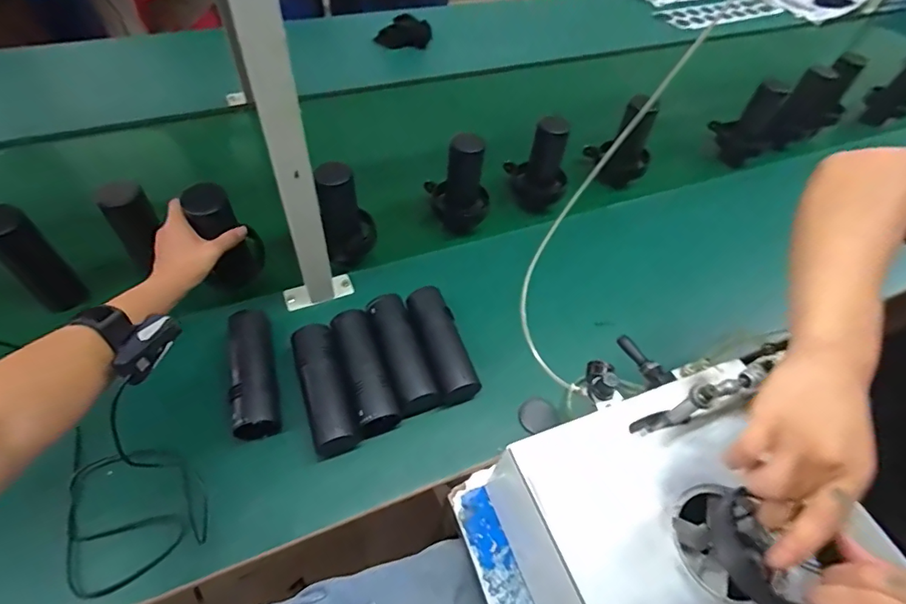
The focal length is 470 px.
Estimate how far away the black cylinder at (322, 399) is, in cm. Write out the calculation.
Edge pixels: (303, 326), (341, 453)
Actual size ≈ 17.1 cm
Apparent size = sqrt((341 - 303)^2 + (453 - 326)^2) = 133 px
Distance from the camera = focal length * actual size / apparent size = 470 * 17.1 / 133 = 60.4 cm
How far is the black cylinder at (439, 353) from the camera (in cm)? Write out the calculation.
Edge pixels: (421, 288), (465, 402)
Actual size ≈ 17.0 cm
Apparent size = sqrt((465 - 421)^2 + (402 - 288)^2) = 122 px
Distance from the camera = focal length * actual size / apparent size = 470 * 17.0 / 122 = 65.5 cm
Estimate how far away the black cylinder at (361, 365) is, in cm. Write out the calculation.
Edge pixels: (345, 310), (385, 432)
Actual size ≈ 17.0 cm
Apparent size = sqrt((385 - 345)^2 + (432 - 310)^2) = 128 px
Distance from the camera = focal length * actual size / apparent size = 470 * 17.0 / 128 = 62.4 cm
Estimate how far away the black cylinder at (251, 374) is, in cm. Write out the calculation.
Edge pixels: (246, 309), (257, 439)
Actual size ≈ 16.9 cm
Apparent size = sqrt((257 - 246)^2 + (439 - 309)^2) = 130 px
Distance from the camera = focal length * actual size / apparent size = 470 * 16.9 / 130 = 61.1 cm
